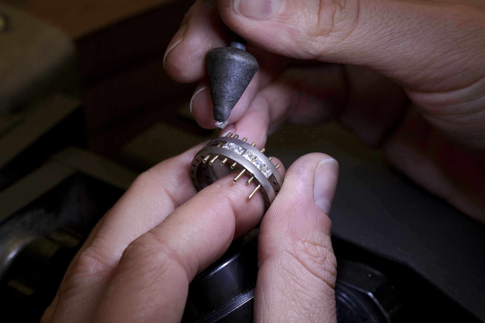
Q1. Tell me whether the channel setting is closer to the camera than the surface at (473, 195).
A) Yes
B) No
A1. A

Q2. When you look at this picture and think about how far things are from the camera, which would you say is nearer, the surface at (343, 234) or the surface at (395, 115)?
A) the surface at (343, 234)
B) the surface at (395, 115)
A2. A

Q3. the depth at the surface at (384, 147)?
A) 13 cm
B) 8 cm
C) 20 cm
D) 5 cm
A3. C

Q4. What distance is there between the channel setting seen at (239, 161) and the surface at (343, 234)?
A) 1 cm
B) 2 cm
C) 4 cm
A4. C

Q5. Straight-line distance, the surface at (395, 115) to the surface at (473, 195) in centimetres? Roughly is fine.
A5. 4 cm.

